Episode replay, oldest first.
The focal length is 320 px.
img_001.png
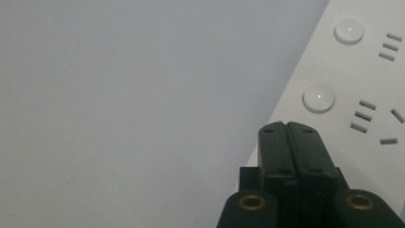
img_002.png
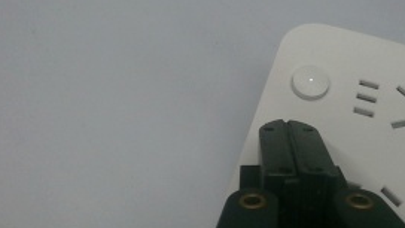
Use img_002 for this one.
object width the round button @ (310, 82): 1.5 cm
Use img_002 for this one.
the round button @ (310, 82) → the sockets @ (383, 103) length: 2.9 cm
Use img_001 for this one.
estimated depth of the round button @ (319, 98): 15.3 cm
